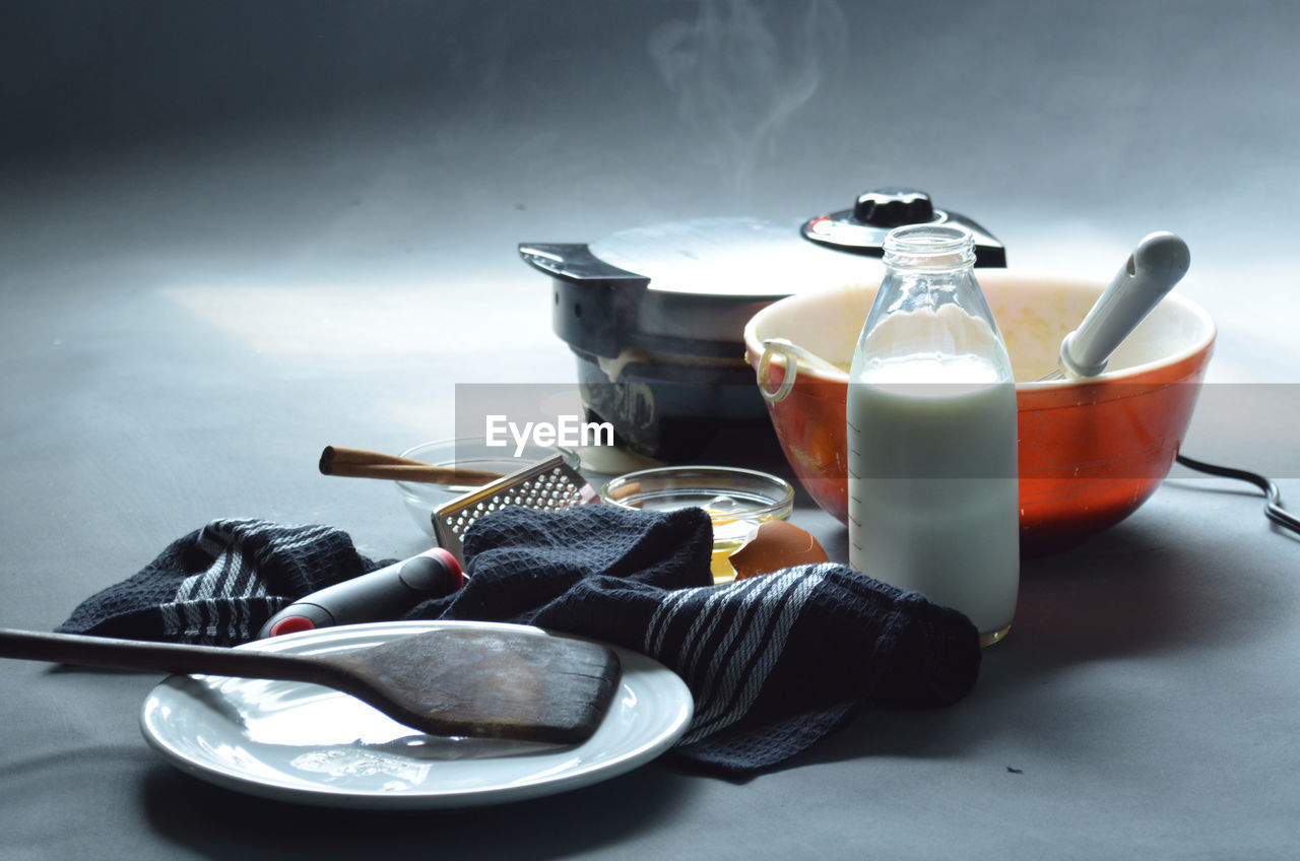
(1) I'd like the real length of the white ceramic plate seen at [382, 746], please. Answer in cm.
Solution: 19.7
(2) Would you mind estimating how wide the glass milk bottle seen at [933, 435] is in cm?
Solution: 6.6
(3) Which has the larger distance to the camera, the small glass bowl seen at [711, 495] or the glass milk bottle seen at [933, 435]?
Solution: small glass bowl
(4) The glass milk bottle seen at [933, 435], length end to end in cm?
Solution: 17.4
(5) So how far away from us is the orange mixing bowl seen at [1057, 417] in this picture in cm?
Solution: 92.2
